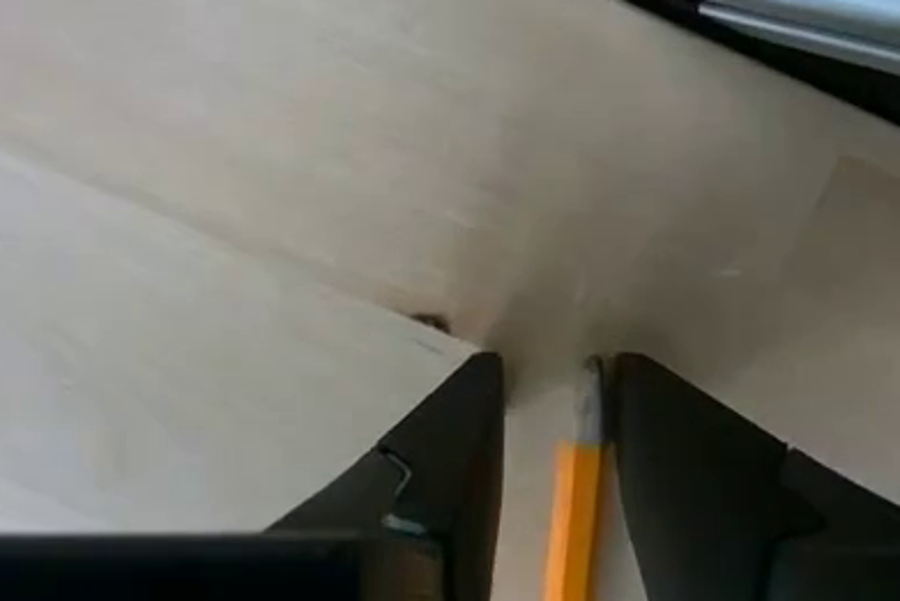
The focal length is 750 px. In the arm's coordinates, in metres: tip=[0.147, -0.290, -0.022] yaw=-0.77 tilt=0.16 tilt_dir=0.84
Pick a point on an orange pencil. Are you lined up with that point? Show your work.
Orange pencil: pixel (578, 454)
Where the gripper would land: (573, 391)
Error right in the image ≈ 0.001 m
Error up in the image ≈ -0.009 m
Image right, in the arm's axes = (cos(yaw), sin(yaw)) = (cos(-0.77), sin(-0.77)) = (0.718, -0.696)
Image up, in the arm's axes = (-sin(yaw), cos(yaw)) = (0.696, 0.718)
Move = error right × image right + error up × image up = 0.001 × (0.718, -0.696) + (-0.009) × (0.696, 0.718) = (-0.006, -0.007) m
Goal = tip + move = (0.147, -0.290) + (-0.006, -0.007) = (0.141, -0.297) m
Distance to move = √((-0.006)² + (-0.007)²) = 0.009 m
Lined up (within 0.02 m)? 0.009 < 0.02, so yes
